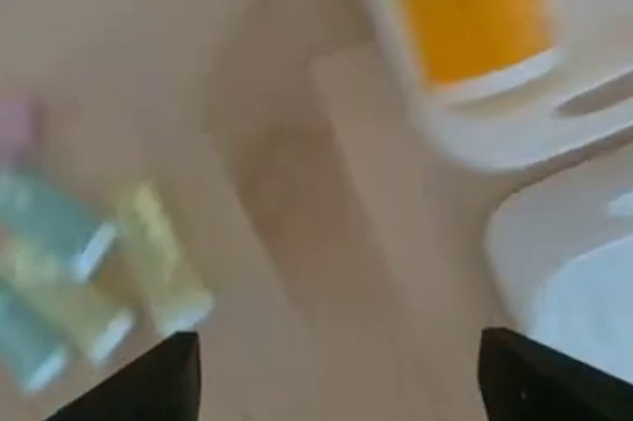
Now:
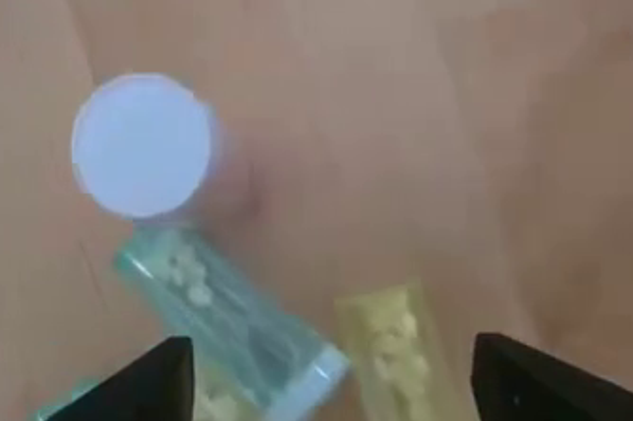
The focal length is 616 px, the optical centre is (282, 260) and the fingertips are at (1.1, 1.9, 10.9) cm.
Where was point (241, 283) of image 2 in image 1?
[45, 189]
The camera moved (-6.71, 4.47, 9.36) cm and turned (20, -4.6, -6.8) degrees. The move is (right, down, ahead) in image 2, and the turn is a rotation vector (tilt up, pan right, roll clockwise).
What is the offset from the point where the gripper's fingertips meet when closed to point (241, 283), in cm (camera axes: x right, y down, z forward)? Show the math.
Match in image 1: (45, 189)
Lens distortion: small
With the camera's turn undone = (45, 189) rotated by (-20, 4.6, 6.8) degrees = (95, 381)
Parallax in x = 95 − 241 = -146 px
Pixels from centre = 95 − 282 = -187 px
Depth = (focal length × move right − pixels from centre × move ahead) / parallax = (616 × (-6.71) − (-187) × 9.36) / (-146) = (-4133.36 − (-1750.32)) / (-146) = -2383.04 / (-146) = 16.3 cm
Right of the camera = (x − centre x) × depth / focal length = (241 − 282) × 16.3 / 616 = -1.1 cm
Down from the camera = (y − centre y) × depth / focal length = (283 − 260) × 16.3 / 616 = 0.6 cm
From the fingertips = (right, down, depth) − fingertips = (-1.1, 0.6, 16.3) − (1.1, 1.9, 10.9) = (-2.2, -1.3, 5.4) cm
Would the fingertips close on that exact spot? no
